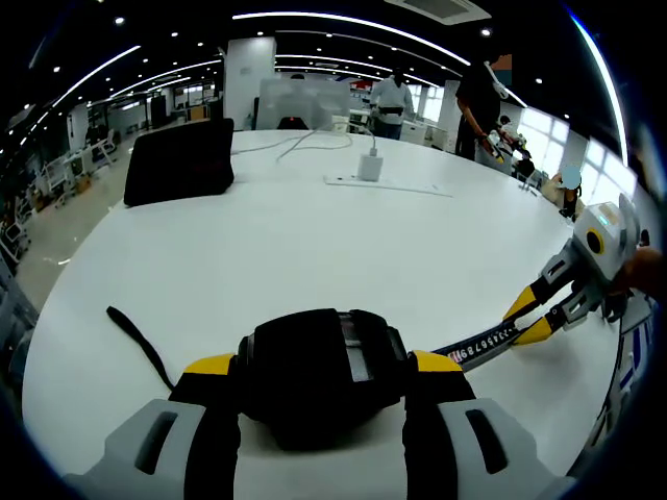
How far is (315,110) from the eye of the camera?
0.888 m

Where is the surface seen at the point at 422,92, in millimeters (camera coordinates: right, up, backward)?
(2725, 4702, -4653)

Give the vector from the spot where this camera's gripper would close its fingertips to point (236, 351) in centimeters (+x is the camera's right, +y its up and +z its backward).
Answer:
(-7.7, -1.9, -3.9)

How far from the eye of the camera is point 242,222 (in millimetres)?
285

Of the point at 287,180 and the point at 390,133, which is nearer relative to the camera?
the point at 287,180

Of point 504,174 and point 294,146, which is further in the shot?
point 504,174

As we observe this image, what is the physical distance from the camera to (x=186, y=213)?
11.62 inches

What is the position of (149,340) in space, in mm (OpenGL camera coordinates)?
(-162, -77, -140)

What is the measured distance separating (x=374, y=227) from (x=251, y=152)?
445 millimetres

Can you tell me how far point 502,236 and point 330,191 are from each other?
36.5 cm

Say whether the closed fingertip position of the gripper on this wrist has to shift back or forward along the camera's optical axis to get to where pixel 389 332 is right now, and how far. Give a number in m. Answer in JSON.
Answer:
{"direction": "back", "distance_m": 0.024}

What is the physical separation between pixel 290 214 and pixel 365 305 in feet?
0.577

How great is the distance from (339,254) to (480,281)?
0.194 metres

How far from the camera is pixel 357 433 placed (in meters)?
0.116

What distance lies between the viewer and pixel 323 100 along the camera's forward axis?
2.866 feet

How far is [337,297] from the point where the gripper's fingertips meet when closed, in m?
0.094

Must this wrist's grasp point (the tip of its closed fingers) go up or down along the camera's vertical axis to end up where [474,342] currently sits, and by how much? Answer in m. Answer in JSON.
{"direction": "down", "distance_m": 0.023}

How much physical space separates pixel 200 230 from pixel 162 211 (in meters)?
0.120

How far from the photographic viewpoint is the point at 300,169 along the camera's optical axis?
0.456 m

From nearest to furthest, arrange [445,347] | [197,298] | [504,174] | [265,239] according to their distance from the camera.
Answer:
1. [445,347]
2. [197,298]
3. [265,239]
4. [504,174]

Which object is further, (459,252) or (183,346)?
(459,252)

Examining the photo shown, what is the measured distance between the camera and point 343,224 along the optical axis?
30.2 cm

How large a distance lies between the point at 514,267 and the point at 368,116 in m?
3.136

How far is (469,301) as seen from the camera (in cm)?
21.4

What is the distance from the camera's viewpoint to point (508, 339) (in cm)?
15.8

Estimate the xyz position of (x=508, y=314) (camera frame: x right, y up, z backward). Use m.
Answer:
(0.199, -0.066, -0.178)

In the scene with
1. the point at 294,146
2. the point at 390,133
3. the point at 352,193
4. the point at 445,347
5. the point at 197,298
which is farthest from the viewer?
the point at 390,133
